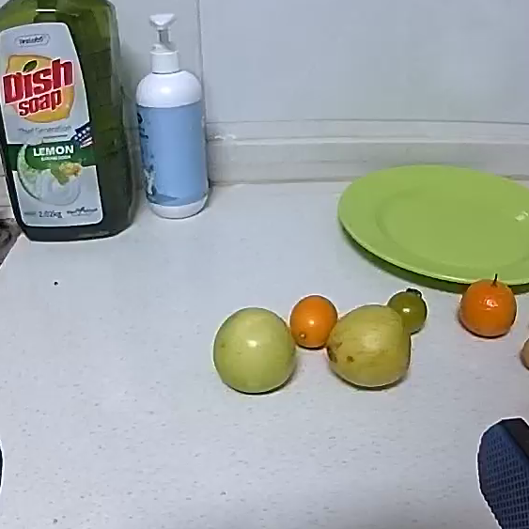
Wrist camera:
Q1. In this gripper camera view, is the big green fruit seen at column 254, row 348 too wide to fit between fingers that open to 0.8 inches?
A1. yes

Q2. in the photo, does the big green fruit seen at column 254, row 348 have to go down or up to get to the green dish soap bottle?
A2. up

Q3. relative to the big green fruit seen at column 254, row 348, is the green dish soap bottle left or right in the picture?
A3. left

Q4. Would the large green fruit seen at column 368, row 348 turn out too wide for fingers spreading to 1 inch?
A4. yes

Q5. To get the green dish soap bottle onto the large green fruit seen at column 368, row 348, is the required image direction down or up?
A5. down

